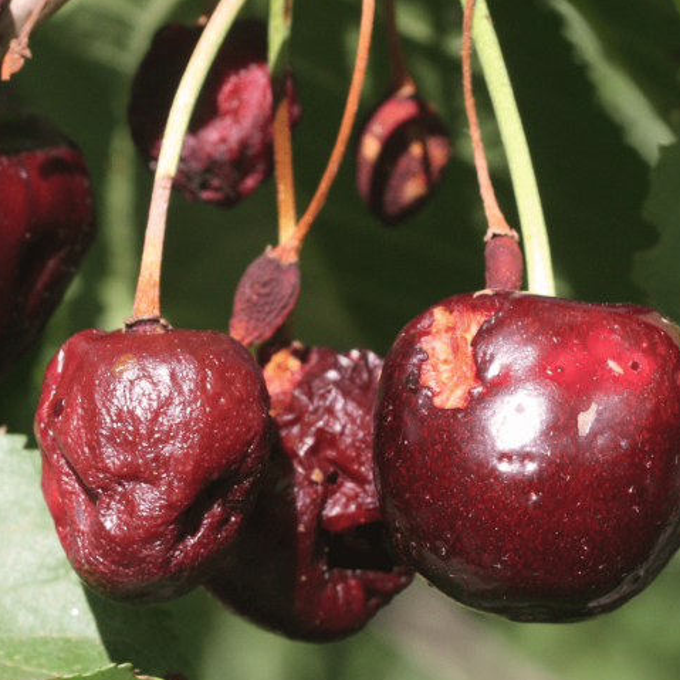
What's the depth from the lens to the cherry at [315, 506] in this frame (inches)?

5.1

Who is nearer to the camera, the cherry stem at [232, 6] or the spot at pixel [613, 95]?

cherry stem at [232, 6]

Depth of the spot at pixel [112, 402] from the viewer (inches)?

4.4

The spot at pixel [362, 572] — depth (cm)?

13.3

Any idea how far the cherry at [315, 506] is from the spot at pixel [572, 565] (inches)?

0.9

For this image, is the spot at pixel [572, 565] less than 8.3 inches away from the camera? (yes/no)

yes

